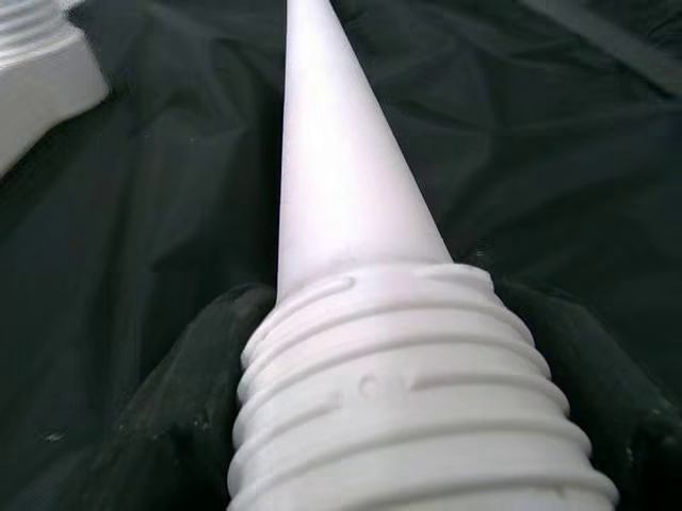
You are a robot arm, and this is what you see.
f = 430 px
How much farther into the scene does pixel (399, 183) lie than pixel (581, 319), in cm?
It's 3.2 centimetres deeper.

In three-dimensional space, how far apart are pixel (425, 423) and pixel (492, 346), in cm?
Best guess: 1.5 centimetres.

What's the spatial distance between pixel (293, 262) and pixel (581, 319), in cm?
That's roughly 5.2 centimetres.

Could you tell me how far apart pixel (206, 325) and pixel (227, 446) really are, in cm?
I'd say 2.0 centimetres.

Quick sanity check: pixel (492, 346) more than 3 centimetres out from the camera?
Yes.

